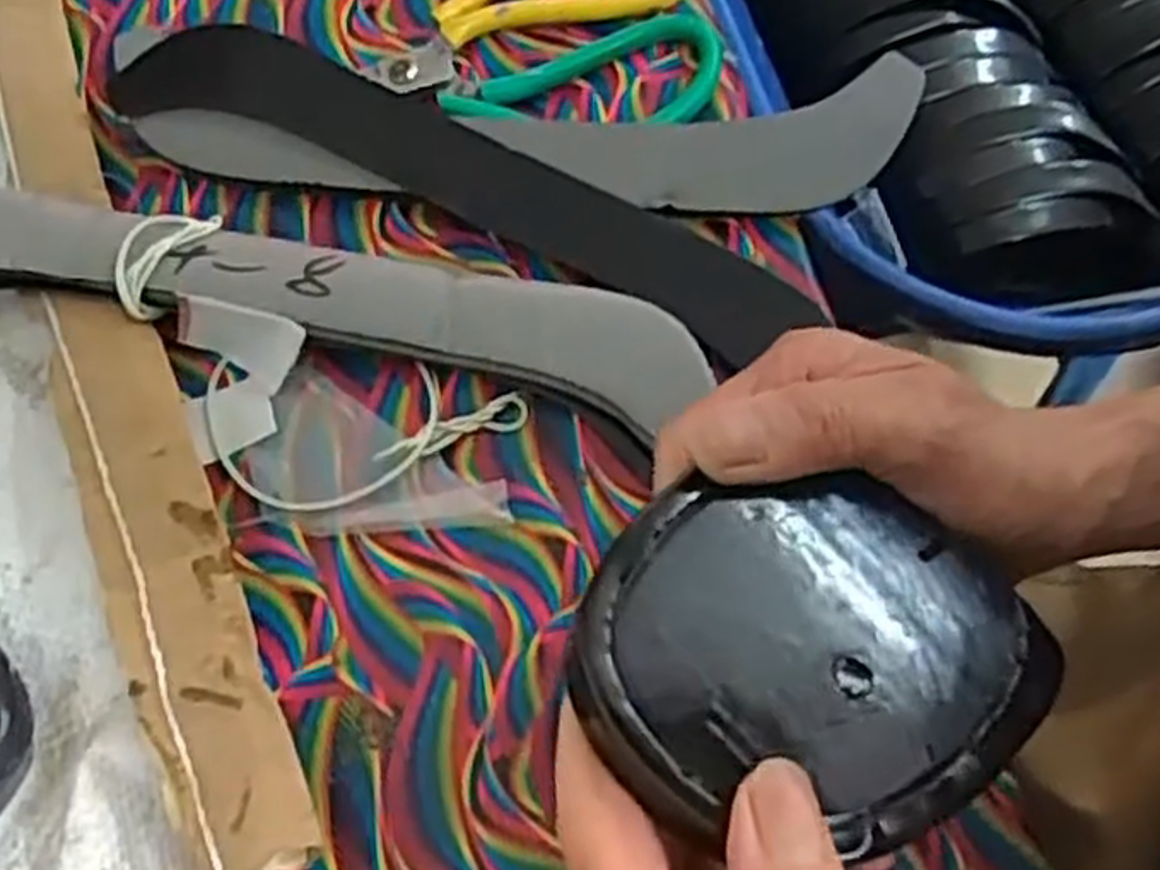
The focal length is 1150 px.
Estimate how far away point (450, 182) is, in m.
0.405
